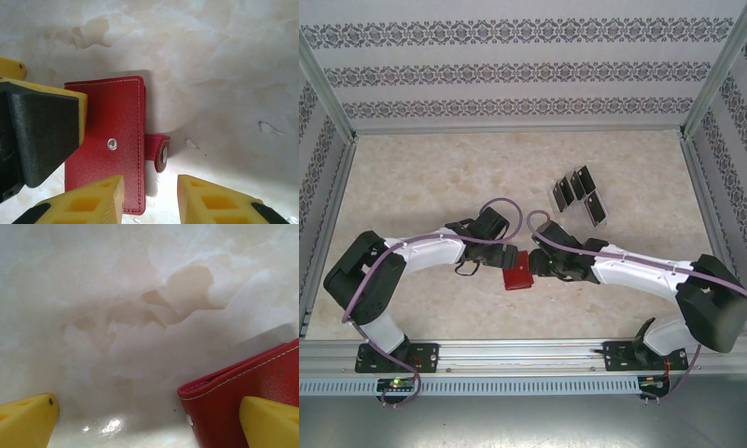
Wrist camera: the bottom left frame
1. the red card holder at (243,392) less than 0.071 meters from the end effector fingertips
yep
